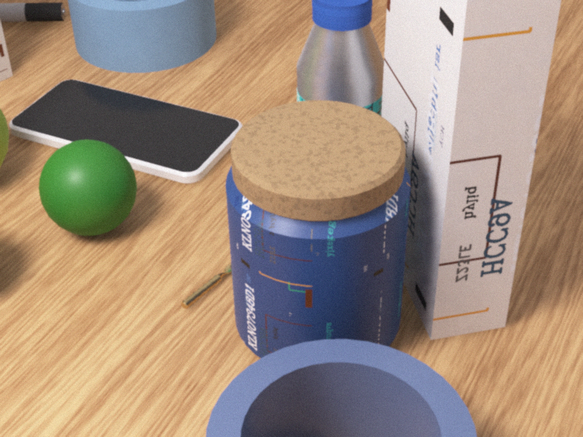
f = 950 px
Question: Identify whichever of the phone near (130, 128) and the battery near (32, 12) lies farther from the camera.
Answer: battery

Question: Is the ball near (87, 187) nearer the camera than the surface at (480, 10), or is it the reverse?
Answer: surface at (480, 10)

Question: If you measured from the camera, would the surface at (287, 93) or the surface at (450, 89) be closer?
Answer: surface at (450, 89)

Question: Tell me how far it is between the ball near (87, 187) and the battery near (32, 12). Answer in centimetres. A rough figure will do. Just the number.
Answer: 29

